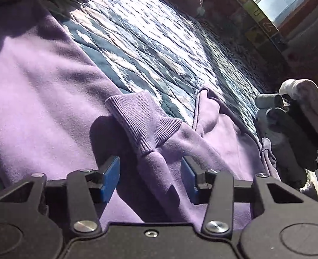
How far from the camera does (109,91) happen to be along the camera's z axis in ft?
0.635

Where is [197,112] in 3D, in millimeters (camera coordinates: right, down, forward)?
(56, -25, 319)

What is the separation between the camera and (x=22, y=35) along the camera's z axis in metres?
0.161

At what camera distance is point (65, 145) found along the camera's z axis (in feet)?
0.471

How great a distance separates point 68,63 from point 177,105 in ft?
0.546

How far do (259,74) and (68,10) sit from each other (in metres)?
1.765

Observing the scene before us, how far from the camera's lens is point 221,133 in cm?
33.8

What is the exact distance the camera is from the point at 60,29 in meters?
0.187

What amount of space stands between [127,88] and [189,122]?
0.333 ft

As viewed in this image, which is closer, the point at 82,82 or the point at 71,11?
the point at 82,82

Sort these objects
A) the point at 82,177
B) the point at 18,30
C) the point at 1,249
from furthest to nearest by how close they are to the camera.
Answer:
1. the point at 18,30
2. the point at 82,177
3. the point at 1,249

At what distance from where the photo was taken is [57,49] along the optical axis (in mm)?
181

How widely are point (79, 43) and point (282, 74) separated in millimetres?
1970

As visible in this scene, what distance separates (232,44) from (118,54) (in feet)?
5.271

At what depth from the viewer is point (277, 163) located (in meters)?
0.526

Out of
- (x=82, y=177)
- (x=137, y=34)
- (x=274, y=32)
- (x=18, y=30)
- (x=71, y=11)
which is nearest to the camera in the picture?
(x=82, y=177)

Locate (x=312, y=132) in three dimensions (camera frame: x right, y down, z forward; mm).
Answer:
(448, 20, 540)

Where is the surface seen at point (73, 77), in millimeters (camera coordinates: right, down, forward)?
(-73, -43, 176)

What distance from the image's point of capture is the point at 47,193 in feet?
0.278

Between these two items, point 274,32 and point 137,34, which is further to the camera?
point 274,32

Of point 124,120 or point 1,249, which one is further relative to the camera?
point 124,120

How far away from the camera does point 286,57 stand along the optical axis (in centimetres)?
161.2

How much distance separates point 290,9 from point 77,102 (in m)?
2.024
